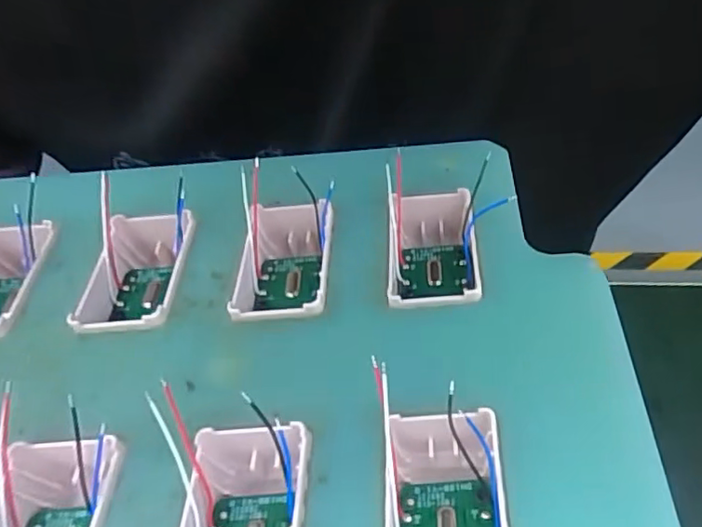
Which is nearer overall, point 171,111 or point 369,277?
point 369,277

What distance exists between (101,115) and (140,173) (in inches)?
5.10

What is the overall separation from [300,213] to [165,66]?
12.6 centimetres

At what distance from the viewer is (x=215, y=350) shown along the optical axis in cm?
11.8

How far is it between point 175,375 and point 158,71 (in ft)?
0.521

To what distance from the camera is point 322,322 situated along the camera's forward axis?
0.117 meters

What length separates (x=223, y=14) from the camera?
0.218 metres

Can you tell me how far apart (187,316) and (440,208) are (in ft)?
0.198

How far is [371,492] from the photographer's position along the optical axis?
0.305 feet

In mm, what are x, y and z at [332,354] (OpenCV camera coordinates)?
(-3, 18, 112)

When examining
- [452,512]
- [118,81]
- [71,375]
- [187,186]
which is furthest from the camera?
[118,81]

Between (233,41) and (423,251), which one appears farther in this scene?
(233,41)

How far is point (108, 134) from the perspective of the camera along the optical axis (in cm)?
26.1

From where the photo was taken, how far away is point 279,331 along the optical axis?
11.8cm

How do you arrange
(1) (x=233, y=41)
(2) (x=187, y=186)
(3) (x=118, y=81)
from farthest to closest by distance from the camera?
(3) (x=118, y=81) → (1) (x=233, y=41) → (2) (x=187, y=186)

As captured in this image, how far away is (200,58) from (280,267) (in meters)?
0.124

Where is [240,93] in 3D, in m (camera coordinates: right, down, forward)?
(-0.040, -0.065, 0.233)

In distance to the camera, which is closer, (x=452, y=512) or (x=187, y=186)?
(x=452, y=512)

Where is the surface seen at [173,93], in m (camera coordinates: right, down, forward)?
(-0.066, -0.066, 0.240)

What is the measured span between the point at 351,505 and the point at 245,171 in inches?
3.09

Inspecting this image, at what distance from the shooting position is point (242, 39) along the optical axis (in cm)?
22.0

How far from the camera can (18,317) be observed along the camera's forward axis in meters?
0.131

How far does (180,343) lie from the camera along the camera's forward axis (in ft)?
0.397
